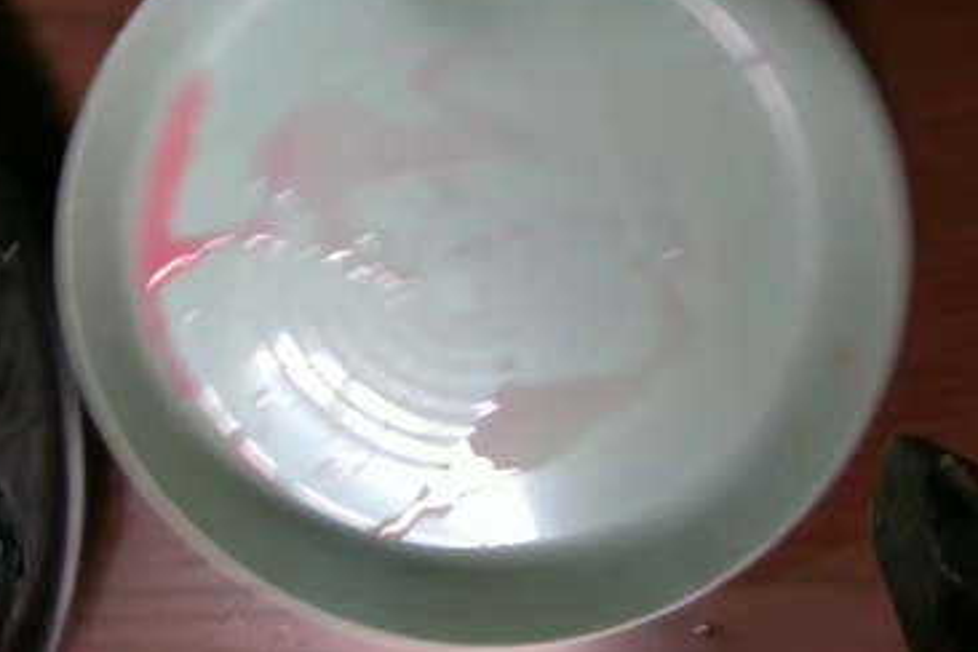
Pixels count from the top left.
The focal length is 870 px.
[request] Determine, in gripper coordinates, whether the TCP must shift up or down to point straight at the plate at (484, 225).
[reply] Down
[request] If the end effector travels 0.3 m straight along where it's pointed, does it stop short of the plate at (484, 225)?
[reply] No
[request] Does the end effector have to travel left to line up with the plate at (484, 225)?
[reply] No
